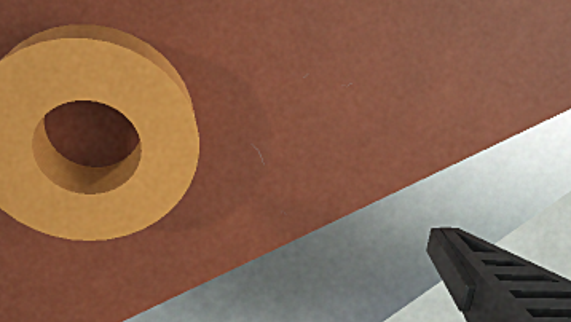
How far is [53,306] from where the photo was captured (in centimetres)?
19.0

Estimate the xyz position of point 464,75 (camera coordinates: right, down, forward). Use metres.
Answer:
(0.068, -0.033, 0.189)

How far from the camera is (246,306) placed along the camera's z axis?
21.6 cm

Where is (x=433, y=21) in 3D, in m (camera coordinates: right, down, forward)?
(0.052, -0.050, 0.175)

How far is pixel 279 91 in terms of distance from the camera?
0.566 feet

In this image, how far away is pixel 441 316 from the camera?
1521 millimetres

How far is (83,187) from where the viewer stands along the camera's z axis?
15.4 centimetres

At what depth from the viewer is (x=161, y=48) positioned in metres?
0.155

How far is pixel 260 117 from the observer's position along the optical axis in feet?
0.575

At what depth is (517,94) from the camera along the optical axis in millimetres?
199

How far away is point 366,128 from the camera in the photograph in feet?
0.618
